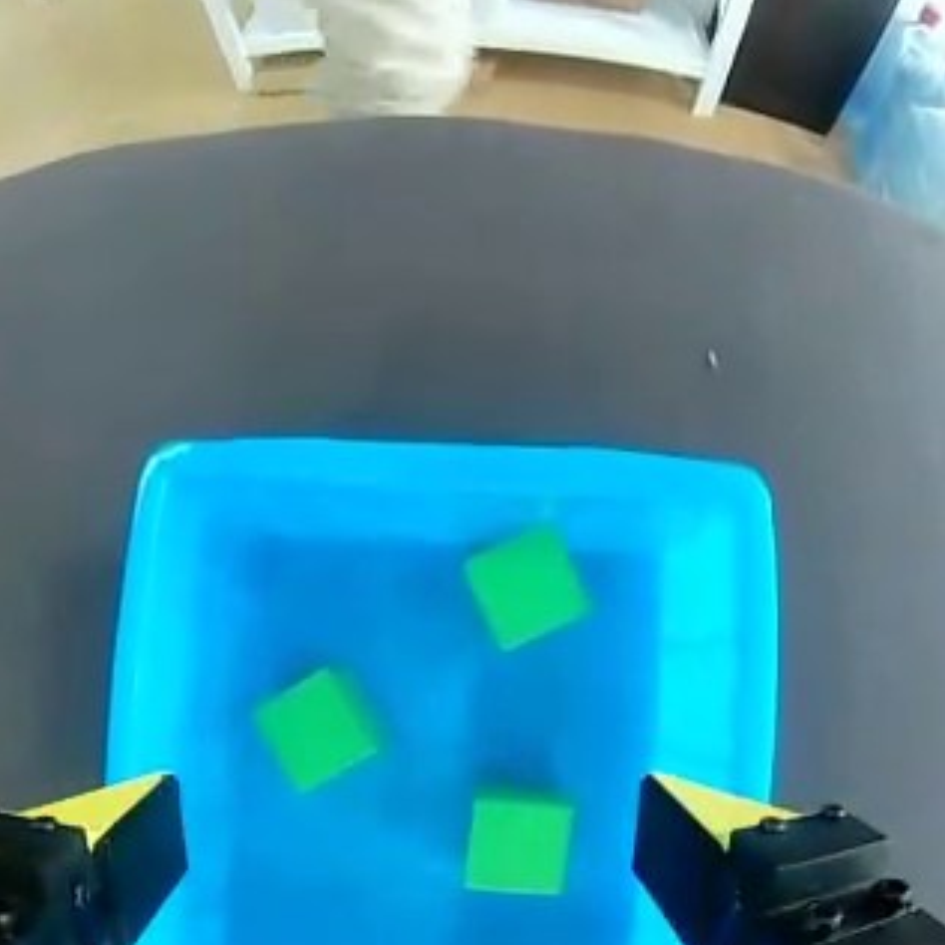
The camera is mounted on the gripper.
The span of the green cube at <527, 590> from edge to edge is 0.030 m.
